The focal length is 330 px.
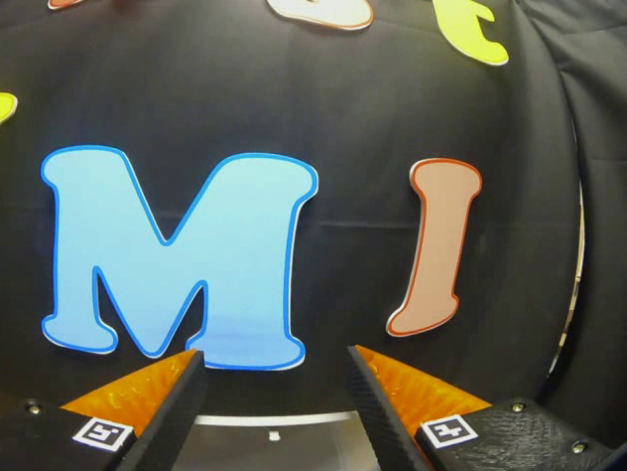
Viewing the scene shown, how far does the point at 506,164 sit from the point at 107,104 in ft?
2.042

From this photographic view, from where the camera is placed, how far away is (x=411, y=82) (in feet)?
1.329

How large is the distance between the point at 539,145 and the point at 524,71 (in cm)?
19.4

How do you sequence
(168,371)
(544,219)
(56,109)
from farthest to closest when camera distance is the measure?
(544,219)
(56,109)
(168,371)

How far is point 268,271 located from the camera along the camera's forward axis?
348mm

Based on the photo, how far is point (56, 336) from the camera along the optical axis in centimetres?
29.2

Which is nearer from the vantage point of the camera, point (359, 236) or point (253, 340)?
point (253, 340)

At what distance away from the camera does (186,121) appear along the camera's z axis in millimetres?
322

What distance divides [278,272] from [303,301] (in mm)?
53

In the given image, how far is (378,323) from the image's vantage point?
42.2 cm

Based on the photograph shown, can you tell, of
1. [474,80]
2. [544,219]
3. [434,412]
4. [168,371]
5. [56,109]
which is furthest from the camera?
[544,219]

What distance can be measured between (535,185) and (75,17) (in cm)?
85.7

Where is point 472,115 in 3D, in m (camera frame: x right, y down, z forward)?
(0.270, -0.216, 0.440)

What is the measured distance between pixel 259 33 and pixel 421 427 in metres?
0.472

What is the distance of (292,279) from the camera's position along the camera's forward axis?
0.361 meters

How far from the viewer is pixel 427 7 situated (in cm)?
42.2

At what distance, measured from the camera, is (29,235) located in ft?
0.901

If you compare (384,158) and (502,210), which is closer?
(384,158)

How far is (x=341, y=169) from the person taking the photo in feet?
1.231

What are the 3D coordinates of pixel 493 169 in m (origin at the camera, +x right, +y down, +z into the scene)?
(0.309, -0.120, 0.462)

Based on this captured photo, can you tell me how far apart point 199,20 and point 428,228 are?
460 millimetres

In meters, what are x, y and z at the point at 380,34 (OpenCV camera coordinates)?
(0.117, -0.353, 0.394)

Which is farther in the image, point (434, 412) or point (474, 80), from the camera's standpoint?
point (474, 80)
